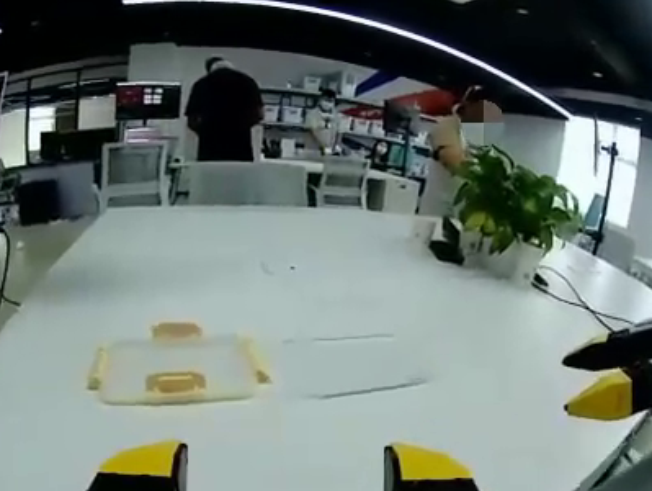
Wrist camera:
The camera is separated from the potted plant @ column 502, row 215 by 0.79 metres.
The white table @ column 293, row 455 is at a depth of 0.27 metres.
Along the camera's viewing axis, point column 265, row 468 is 0.25 metres out.
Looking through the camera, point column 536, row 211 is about 0.73 metres away.
